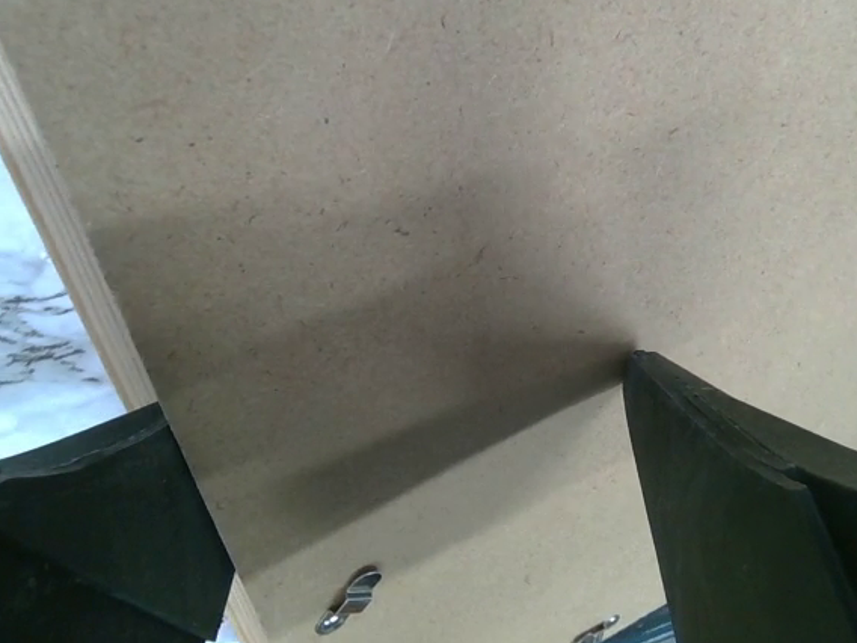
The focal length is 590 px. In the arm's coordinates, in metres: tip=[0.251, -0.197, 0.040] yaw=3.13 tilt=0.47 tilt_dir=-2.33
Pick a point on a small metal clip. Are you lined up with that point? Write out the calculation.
Small metal clip: pixel (355, 601)
Going straight down, the gripper lands at: (457, 367)
Offset right in the image: about -0.034 m
Offset up in the image: about -0.045 m
Image right, in the arm's axes = (cos(yaw), sin(yaw)) = (cos(3.13), sin(3.13)) = (-1.000, 0.012)
Image up, in the arm's axes = (-sin(yaw), cos(yaw)) = (-0.012, -1.000)
Move = offset right * image right + offset up * image up = -0.034 * (-1.000, 0.012) + (-0.045) * (-0.012, -1.000) = (0.035, 0.045) m
New position = tip + move = (0.251, -0.197) + (0.035, 0.045) = (0.286, -0.152) m
Length of the move = sqrt(0.035^2 + 0.045^2) = 0.057 m
Lined up (within 0.02 m)? 0.057 >= 0.02, so no
